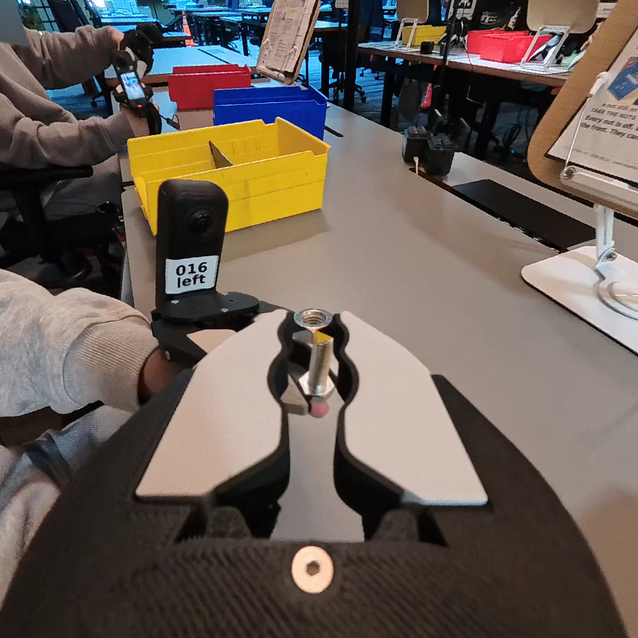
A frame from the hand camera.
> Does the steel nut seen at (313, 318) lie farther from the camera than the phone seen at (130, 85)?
No.
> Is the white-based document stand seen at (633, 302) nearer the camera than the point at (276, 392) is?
No.
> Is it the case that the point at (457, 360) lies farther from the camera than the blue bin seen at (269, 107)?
No.
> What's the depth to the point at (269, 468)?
Roughly 6.9 cm.
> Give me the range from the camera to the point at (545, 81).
About 161.8 cm.
